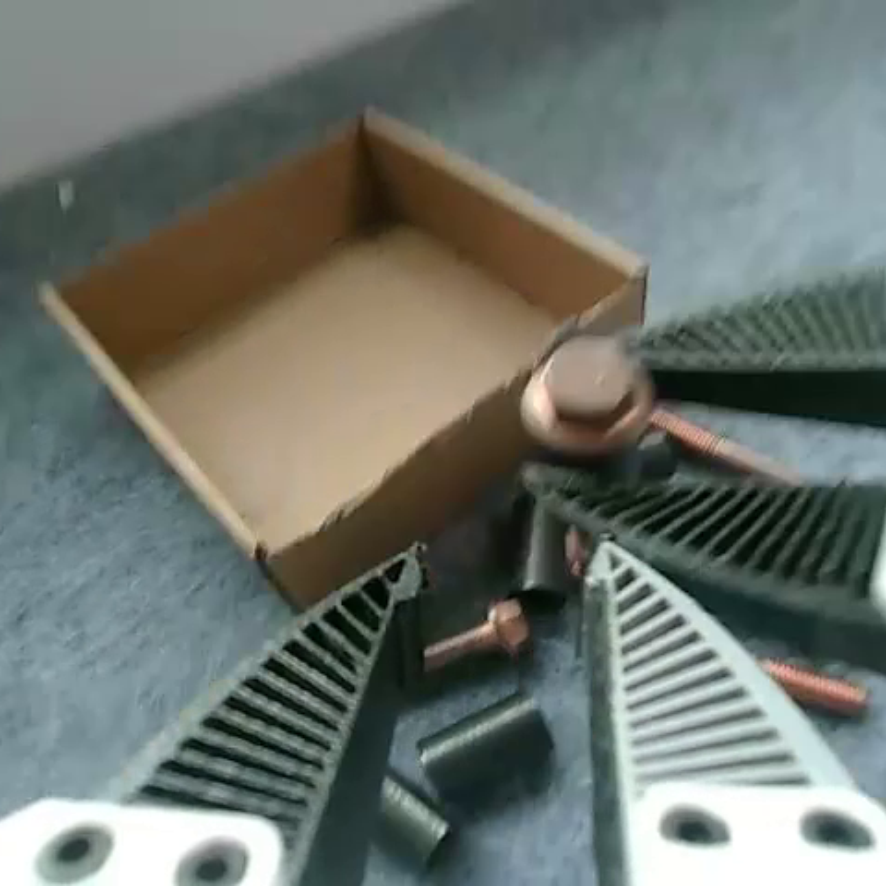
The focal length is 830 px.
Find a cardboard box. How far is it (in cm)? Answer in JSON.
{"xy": [320, 342], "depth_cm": 32.1}
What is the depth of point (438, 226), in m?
0.348
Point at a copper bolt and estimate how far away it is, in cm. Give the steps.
Location: (504, 632)
Endpoints: (439, 641), (526, 625)
Apparent size = sqrt((526 - 439)^2 + (641 - 625)^2) = 88 px
Actual size: about 2.6 cm
Distance from the camera = focal length * actual size / apparent size = 830 * 2.6 / 88 = 24.5 cm
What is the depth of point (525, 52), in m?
0.414
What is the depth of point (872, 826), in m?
0.071
